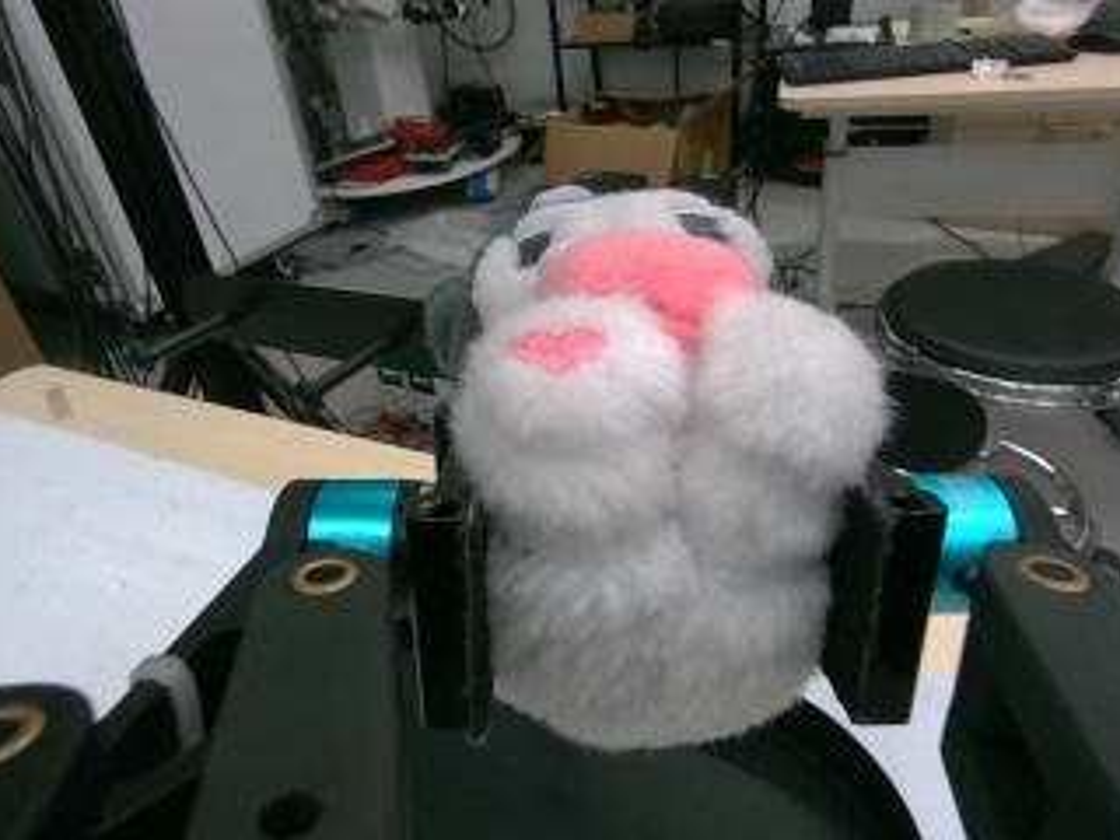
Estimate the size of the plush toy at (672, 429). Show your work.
Actual span ≈ 6.9 cm
Edge pixels: (628, 191), (729, 732)
Span in the image = √((729 − 628)² + (732 − 191)²) = 550 px
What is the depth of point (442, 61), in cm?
322.4
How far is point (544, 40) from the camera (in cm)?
312.9
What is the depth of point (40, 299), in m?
2.20
